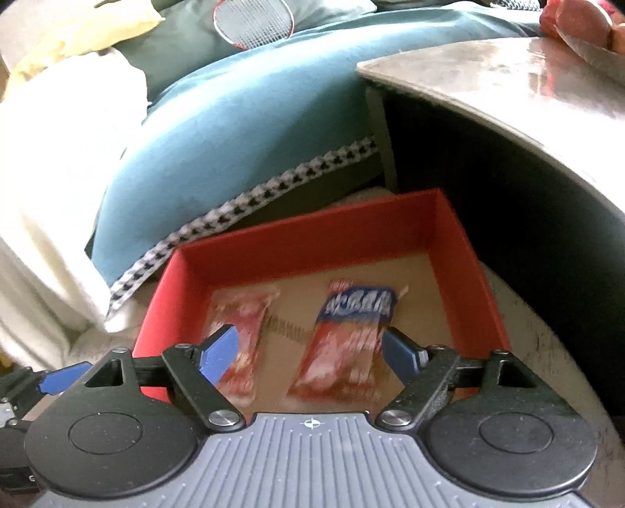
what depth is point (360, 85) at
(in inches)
10.6 inches
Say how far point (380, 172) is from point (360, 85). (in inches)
4.9 inches
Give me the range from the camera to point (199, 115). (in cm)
27.3 centimeters
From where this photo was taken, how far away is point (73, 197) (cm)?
24.8 centimeters
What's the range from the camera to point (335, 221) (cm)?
26.9 centimeters
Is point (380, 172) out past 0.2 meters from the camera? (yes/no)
Yes
